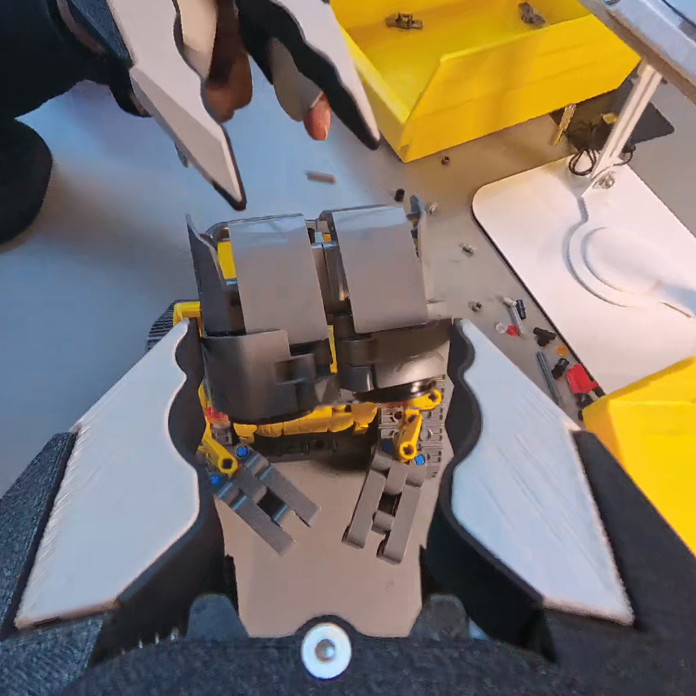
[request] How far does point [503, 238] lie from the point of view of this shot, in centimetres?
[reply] Approx. 37.9 cm
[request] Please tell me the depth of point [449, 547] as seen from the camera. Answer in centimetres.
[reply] Approx. 7.2 cm
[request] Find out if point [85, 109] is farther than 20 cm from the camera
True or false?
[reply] True
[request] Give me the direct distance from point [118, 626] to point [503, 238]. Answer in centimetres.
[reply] Approx. 38.0 cm
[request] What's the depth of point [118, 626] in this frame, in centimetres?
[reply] Approx. 5.7 cm
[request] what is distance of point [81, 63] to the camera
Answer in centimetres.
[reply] Approx. 26.7 cm
